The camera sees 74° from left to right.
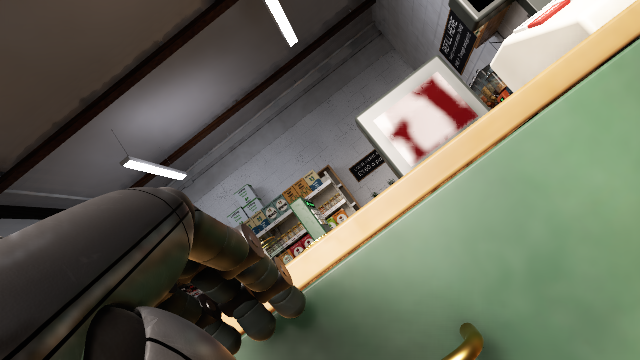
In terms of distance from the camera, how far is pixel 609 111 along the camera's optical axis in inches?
9.30

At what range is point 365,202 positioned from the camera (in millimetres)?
7044

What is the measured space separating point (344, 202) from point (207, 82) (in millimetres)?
2574

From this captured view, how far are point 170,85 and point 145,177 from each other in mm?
1991

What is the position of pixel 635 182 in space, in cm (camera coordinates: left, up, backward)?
(-17.1, -0.1, -23.0)

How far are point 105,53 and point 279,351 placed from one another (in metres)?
4.68

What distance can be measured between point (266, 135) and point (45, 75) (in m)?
3.86

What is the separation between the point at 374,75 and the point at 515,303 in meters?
7.32

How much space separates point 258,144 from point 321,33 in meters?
2.18

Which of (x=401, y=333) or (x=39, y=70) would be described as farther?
(x=39, y=70)

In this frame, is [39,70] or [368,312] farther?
[39,70]

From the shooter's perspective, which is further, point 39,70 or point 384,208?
point 39,70

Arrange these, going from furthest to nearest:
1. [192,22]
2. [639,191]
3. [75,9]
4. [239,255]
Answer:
[192,22], [75,9], [639,191], [239,255]

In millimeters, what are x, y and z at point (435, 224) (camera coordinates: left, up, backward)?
(-67, -26, -245)

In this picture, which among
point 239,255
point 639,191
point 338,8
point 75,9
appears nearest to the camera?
point 239,255

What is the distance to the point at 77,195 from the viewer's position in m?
6.09

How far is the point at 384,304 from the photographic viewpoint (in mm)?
244

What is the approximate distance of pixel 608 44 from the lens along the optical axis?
1.597 ft

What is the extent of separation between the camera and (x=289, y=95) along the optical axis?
7.50 m

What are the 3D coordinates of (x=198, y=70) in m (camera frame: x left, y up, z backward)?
(1.549, 1.396, -5.397)

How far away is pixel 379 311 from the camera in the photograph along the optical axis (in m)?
0.24

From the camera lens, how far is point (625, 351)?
0.727 feet

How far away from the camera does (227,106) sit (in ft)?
21.86
